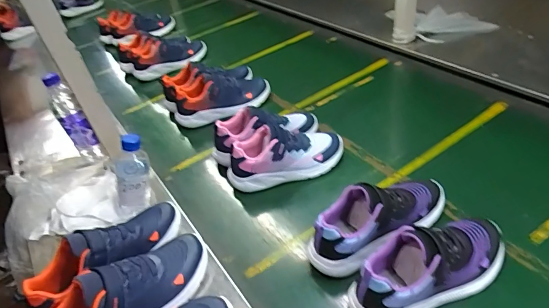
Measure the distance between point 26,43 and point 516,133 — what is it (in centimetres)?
172.6

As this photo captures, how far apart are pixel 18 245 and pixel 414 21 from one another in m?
1.13

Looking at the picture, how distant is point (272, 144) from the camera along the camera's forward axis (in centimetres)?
72.7

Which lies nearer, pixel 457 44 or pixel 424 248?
pixel 424 248

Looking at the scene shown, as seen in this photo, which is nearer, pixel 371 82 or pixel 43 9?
pixel 43 9

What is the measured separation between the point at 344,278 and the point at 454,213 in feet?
0.76

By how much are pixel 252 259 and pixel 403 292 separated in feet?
0.86

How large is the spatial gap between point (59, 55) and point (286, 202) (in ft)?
1.55

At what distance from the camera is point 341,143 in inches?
31.44

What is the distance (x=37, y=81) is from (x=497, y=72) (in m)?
1.63

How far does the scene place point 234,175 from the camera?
2.515 ft

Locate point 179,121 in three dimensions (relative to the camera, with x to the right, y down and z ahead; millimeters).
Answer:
(-245, -83, 980)

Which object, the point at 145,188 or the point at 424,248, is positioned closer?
the point at 424,248

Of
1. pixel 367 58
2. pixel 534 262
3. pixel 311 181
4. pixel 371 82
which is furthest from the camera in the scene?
pixel 367 58

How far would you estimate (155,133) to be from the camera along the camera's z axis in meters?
0.99

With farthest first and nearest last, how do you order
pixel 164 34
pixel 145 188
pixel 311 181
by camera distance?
1. pixel 164 34
2. pixel 311 181
3. pixel 145 188

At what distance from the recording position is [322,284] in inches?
23.06

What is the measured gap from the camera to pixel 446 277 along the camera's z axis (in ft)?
1.65

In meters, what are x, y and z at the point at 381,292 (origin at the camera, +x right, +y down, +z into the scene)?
(0.138, 0.179, 0.482)

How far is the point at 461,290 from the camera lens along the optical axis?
1.740ft

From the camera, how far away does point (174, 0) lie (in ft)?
5.74

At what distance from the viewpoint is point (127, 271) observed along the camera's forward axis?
528 mm

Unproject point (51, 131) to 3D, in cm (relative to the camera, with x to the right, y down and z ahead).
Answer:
(-61.6, -6.2, 105.4)
